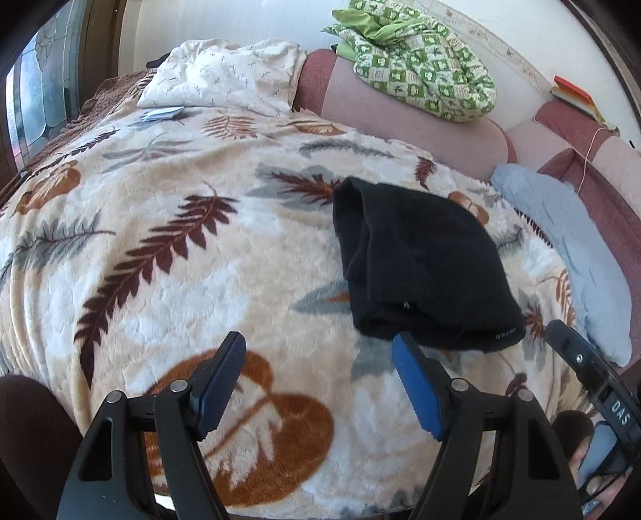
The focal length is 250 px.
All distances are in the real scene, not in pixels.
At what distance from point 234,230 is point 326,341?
128 mm

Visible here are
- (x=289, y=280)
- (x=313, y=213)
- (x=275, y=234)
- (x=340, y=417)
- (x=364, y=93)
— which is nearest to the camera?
(x=340, y=417)

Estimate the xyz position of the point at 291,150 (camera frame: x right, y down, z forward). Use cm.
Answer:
(-4.5, -19.3, 36.7)

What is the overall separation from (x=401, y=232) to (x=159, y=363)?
0.653 feet

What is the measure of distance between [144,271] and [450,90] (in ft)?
2.20

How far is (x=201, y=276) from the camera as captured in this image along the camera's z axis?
0.18 m

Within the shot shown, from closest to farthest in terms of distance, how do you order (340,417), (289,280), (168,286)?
(340,417) → (168,286) → (289,280)

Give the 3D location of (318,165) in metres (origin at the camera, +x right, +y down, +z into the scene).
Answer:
(-0.001, -0.159, 0.353)

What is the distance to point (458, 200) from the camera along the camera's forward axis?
0.43m

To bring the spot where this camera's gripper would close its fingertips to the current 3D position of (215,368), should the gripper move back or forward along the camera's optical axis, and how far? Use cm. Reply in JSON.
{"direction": "back", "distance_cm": 5.1}

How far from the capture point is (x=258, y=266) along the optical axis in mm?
197

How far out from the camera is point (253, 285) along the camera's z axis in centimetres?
18.5

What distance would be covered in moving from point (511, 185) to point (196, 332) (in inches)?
30.85

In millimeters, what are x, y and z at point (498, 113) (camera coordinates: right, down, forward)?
(752, -654, 664)

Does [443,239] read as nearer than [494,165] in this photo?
Yes

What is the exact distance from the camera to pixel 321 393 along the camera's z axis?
14.6cm

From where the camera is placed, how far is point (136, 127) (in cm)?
31.7

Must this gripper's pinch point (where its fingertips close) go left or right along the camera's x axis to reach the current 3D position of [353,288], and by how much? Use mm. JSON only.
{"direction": "right", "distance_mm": 26}

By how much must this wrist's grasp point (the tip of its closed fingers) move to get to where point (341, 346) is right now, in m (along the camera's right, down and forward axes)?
(0.016, 0.021, 0.040)

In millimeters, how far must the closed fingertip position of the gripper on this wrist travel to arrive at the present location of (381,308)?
57

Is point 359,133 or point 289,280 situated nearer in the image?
point 289,280

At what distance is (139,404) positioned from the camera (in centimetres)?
5.8

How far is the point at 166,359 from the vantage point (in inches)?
5.11

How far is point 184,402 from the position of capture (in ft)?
0.20

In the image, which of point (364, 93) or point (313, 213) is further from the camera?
point (364, 93)

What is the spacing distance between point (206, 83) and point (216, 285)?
1.651ft

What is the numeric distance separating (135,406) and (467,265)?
0.792 ft
